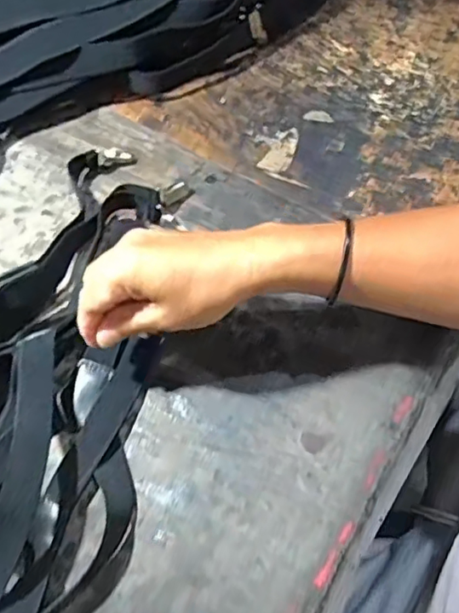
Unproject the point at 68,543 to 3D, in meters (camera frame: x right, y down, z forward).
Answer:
(-0.116, 0.173, 0.404)

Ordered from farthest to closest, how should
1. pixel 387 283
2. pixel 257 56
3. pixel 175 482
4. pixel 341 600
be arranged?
pixel 257 56 > pixel 341 600 > pixel 175 482 > pixel 387 283

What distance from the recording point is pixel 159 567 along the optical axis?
39.0 cm

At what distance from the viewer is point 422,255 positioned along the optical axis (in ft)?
1.156

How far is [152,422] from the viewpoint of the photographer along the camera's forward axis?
0.444 metres

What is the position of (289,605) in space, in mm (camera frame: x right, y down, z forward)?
(41, 205, 365)

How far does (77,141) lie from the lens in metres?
0.578

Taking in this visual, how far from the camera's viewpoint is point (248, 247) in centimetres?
37.6

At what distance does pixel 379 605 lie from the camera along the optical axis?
500mm

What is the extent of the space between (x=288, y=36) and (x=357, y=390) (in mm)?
384

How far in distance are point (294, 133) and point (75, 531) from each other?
396 mm

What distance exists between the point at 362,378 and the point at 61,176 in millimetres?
336

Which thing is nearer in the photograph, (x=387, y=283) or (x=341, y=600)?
(x=387, y=283)

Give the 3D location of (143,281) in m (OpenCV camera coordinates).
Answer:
(-0.053, -0.013, 0.368)

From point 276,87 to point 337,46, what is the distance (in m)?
0.076

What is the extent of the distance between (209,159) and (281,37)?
167 mm

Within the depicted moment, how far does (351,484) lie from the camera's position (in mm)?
399

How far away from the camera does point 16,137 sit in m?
0.592

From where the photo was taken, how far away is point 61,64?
0.550m

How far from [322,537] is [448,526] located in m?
0.179

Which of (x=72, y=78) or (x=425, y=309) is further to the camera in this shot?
(x=72, y=78)

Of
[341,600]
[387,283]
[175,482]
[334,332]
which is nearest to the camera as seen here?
[387,283]
